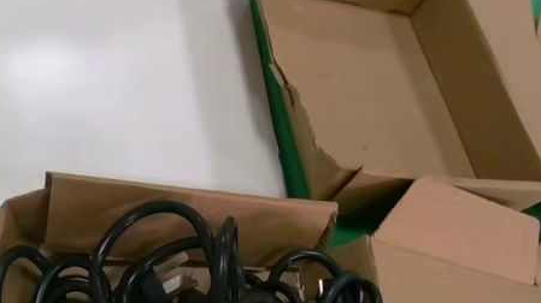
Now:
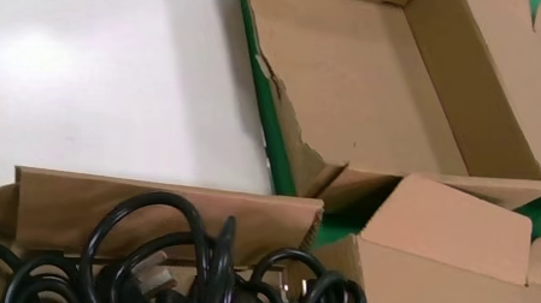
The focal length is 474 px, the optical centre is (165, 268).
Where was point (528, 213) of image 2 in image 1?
[535, 214]
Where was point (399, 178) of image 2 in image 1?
[410, 181]
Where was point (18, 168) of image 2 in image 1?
[49, 174]
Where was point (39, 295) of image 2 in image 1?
[67, 295]
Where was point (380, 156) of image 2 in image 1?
[389, 160]
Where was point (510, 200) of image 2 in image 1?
[518, 201]
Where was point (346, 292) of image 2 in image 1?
[361, 291]
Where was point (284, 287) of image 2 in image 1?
[302, 287]
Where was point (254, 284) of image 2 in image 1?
[272, 283]
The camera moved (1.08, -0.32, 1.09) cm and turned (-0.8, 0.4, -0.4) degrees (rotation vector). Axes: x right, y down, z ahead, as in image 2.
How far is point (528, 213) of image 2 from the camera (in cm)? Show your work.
Same point in image 1: (535, 214)
Lens distortion: too large to triangulate
Depth ≈ 38.2 cm
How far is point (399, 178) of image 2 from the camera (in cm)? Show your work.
Same point in image 1: (410, 181)
Lens distortion: small
Corrected for the turn = (410, 181) rotated by (0.8, -0.4, 0.4) degrees = (407, 176)
Disparity in x = 407 - 399 = 8 px, too small to triangulate
Depth ≈ 30.1 cm
